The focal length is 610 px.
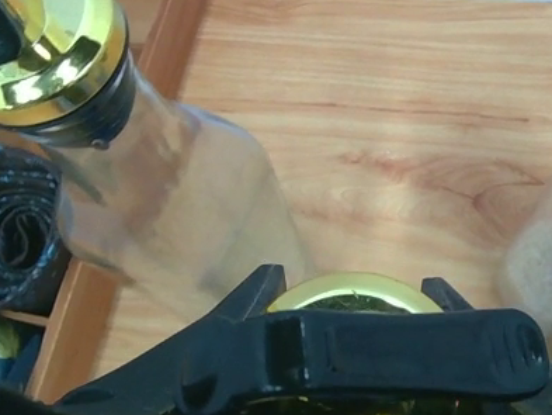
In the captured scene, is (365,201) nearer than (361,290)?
No

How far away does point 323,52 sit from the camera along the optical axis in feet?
1.356

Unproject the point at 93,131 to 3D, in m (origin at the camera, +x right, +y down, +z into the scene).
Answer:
(-0.037, -0.016, 0.132)

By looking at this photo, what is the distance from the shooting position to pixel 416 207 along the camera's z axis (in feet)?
1.192

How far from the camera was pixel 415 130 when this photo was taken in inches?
15.04

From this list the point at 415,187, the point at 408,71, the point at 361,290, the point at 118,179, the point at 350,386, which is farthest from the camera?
the point at 408,71

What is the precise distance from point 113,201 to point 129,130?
0.084 feet

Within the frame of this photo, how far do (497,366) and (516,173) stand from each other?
0.316 meters

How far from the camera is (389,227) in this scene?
0.362m

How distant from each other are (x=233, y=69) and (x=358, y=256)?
15.7 cm

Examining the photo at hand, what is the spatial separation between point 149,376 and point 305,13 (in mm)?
379

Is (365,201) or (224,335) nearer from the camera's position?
(224,335)

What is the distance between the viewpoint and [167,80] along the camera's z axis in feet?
1.322

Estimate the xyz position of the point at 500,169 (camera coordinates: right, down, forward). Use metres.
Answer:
(0.140, -0.024, 0.363)

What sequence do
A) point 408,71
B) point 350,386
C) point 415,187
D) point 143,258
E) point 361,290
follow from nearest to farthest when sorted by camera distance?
point 350,386, point 361,290, point 143,258, point 415,187, point 408,71

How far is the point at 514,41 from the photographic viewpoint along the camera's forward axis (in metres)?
0.393

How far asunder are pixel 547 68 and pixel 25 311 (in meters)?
0.342

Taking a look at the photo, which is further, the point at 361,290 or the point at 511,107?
the point at 511,107

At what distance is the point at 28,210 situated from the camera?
1.188 ft

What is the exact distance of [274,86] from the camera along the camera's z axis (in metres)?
0.410

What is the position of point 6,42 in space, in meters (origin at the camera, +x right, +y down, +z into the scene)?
(-0.043, -0.026, 0.103)

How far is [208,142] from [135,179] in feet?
0.080

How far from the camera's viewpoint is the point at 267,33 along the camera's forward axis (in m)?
0.426
